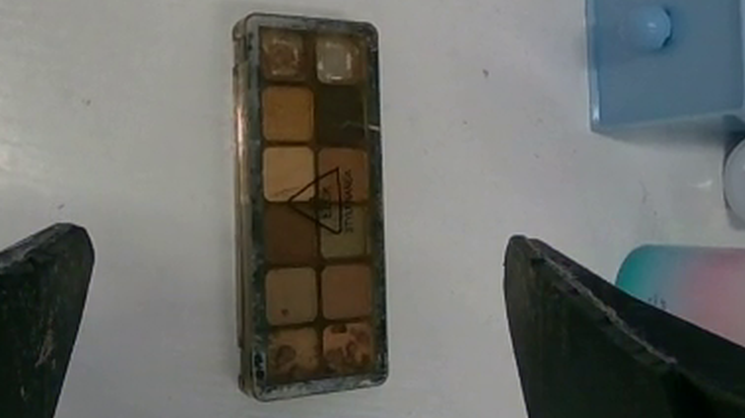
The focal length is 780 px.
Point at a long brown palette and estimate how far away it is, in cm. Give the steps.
Location: (308, 71)
Edge pixels: (303, 19), (314, 393)
Size in the image = sqrt((314 - 303)^2 + (393 - 19)^2) = 374 px
Real size: about 12.9 cm
Depth = focal length * real size / size in the image = 780 * 12.9 / 374 = 26.9 cm
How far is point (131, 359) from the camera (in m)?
0.245
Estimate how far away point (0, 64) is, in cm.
23.3
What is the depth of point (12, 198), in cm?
23.3
